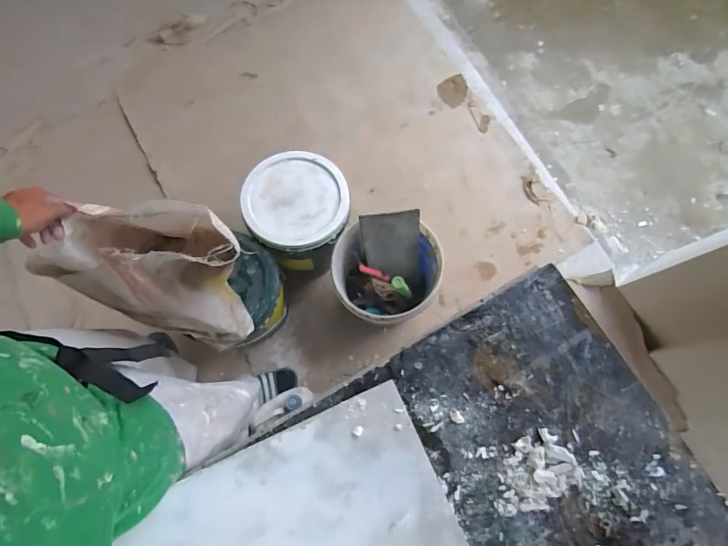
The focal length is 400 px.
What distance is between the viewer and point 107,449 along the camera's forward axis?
14.93 inches

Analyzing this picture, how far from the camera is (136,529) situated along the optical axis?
0.497 meters

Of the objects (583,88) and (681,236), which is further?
(583,88)

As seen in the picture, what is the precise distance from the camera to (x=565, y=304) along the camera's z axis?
0.559 metres

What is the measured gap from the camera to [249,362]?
4.246 ft

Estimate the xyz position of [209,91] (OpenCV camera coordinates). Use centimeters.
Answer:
(-61.6, -72.4, 160.8)

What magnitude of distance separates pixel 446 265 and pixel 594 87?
108.8 cm

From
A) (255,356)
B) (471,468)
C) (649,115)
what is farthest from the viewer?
(649,115)

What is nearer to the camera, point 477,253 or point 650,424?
point 650,424

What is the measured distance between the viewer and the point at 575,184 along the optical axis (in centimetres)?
155.0

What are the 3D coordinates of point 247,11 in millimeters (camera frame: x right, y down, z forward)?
(-473, -1061, 1631)

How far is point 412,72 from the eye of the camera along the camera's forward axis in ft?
5.058

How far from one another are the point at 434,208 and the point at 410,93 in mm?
472

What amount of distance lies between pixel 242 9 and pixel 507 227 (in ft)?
4.469

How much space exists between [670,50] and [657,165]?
64.1 centimetres

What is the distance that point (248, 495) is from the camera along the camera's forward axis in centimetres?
50.6

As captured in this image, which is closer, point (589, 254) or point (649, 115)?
point (589, 254)

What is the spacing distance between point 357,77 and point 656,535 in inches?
63.50

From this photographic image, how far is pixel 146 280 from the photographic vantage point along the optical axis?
66.0 cm

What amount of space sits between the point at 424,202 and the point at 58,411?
1256 millimetres

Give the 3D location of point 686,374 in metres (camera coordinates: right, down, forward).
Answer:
(0.910, 0.285, 1.135)

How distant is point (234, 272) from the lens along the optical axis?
1.084 meters

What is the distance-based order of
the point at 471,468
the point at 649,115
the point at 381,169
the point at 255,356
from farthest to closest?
the point at 649,115
the point at 381,169
the point at 255,356
the point at 471,468
